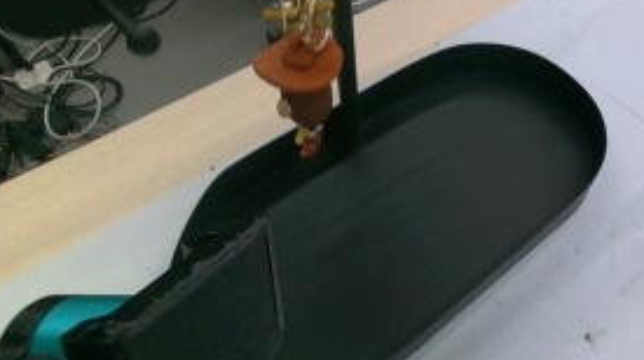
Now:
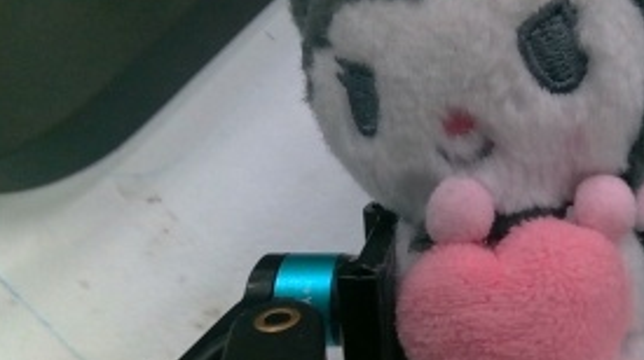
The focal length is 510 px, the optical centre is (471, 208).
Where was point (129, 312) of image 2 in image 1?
out of view
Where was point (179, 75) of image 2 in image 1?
[439, 326]
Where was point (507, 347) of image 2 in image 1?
out of view
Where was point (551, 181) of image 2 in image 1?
out of view
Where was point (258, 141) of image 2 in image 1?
out of view
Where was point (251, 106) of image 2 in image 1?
[485, 355]
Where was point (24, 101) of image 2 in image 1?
[322, 327]
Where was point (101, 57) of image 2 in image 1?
[380, 301]
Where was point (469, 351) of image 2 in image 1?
out of view
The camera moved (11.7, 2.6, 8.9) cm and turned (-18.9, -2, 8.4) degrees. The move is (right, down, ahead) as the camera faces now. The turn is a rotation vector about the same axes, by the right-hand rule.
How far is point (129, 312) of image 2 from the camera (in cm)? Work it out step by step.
In image 1: out of view, so can't triangulate
Depth by eye ≈ 19.6 cm
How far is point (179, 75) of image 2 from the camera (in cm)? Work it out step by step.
In image 1: (439, 326)
Lens distortion: small
With the camera's turn undone = (439, 326) rotated by (18.9, 2, -8.4) degrees = (462, 158)
Shift in x = 462 - 179 = 283 px
Pixels from centre = 462 - 471 = -9 px
Depth = (focal length · move right - pixels from centre · move ahead) / shift = (510 · 11.7 - (-9) · 8.9) / 283 = (5967 - (-80.1)) / 283 = 6047.1 / 283 = 21.4 cm
